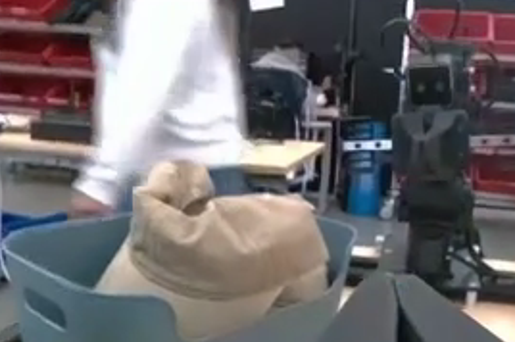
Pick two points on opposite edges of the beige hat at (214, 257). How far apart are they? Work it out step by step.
True size ~ 16.0 cm
Endpoints: (131, 225), (315, 297)
Size in pixels = sqrt((315 - 131)**2 + (297 - 225)**2) = 198 px
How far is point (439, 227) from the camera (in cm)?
75.4
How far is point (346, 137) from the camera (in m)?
4.543
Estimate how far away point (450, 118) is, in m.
0.579
